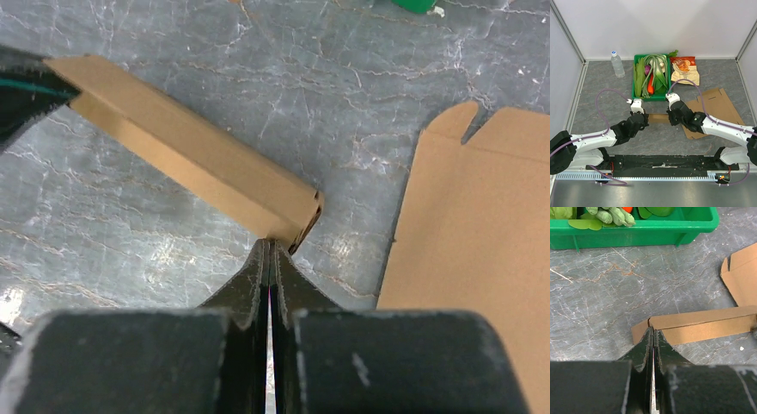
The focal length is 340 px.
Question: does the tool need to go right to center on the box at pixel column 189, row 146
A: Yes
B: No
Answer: B

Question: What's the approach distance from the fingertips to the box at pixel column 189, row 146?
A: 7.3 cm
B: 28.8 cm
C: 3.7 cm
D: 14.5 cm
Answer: C

